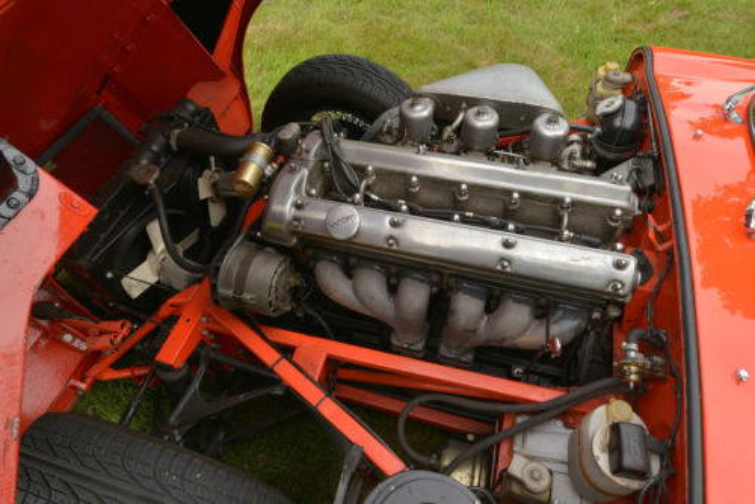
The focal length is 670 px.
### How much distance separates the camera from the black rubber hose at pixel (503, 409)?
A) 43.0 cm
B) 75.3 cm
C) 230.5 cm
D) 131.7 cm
D) 131.7 cm

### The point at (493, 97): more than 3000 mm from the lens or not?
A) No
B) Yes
A) No

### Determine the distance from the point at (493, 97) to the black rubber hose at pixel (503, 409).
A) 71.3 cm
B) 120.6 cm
A) 71.3 cm

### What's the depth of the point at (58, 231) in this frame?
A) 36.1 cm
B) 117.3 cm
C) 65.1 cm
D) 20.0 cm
B) 117.3 cm

